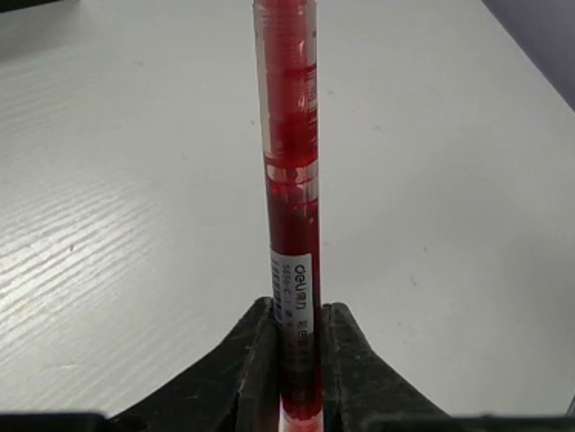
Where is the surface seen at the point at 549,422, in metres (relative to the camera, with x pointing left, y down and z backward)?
(-0.015, 0.012, -0.033)

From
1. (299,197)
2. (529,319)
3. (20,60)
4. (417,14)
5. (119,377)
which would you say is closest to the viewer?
(299,197)

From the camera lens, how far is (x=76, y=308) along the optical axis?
27.4 cm

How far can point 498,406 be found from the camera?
36.7cm

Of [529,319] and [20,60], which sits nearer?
[20,60]

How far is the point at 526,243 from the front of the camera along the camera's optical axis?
1.535 feet

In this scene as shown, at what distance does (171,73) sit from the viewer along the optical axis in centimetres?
37.4

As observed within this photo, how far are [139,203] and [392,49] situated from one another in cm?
28.7

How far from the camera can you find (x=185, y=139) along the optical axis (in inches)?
13.92

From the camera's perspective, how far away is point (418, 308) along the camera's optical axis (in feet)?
1.232

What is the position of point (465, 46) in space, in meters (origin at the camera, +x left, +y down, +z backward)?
(-0.171, -0.163, -0.577)

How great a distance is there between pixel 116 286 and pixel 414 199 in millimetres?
225

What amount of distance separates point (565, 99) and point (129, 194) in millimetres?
562

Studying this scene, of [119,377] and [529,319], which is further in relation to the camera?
[529,319]

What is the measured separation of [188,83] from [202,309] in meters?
0.148

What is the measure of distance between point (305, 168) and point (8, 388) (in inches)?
7.78

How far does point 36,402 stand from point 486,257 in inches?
12.41

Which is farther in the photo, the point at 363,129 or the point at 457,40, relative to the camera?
the point at 457,40

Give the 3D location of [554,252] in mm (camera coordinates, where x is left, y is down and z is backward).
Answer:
(-219, 30, -480)

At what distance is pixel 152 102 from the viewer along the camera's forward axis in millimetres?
355

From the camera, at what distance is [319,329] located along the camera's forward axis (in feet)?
0.410

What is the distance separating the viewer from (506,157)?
0.516 m

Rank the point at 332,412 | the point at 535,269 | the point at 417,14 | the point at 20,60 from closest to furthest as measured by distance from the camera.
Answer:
1. the point at 332,412
2. the point at 20,60
3. the point at 535,269
4. the point at 417,14
